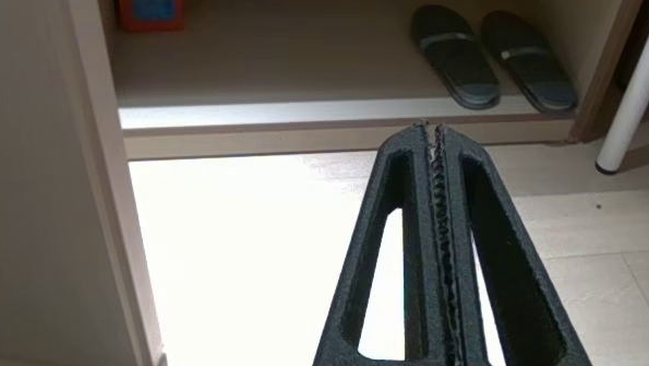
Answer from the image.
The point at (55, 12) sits 53.0 cm from the camera.
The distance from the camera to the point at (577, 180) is 119.0 cm.
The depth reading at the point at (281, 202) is 112.2 cm.
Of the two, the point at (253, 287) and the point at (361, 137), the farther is the point at (361, 137).
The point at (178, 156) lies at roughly 118.9 cm from the camera.
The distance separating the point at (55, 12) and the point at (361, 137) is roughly 72.8 cm.
